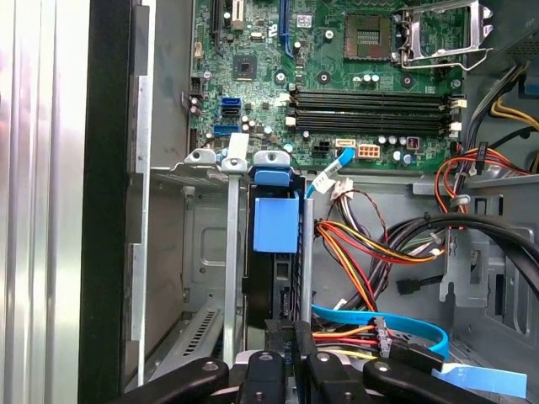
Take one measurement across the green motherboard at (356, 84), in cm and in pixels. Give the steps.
True size ≈ 24.3 cm
Edge pixels: (191, 81), (462, 86)
Apparent size = √((462 − 191)² + (86 − 81)²) = 271 px
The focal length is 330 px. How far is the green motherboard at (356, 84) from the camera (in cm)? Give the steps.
Distance from the camera = focal length × true size / apparent size = 330 × 24.3 / 271 = 29.6 cm
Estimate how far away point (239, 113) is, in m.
0.296
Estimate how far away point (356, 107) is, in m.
0.292
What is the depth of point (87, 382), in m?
0.145
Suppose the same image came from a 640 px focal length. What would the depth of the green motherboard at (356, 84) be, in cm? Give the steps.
Distance from the camera = focal length × true size / apparent size = 640 × 24.3 / 271 = 57.4 cm
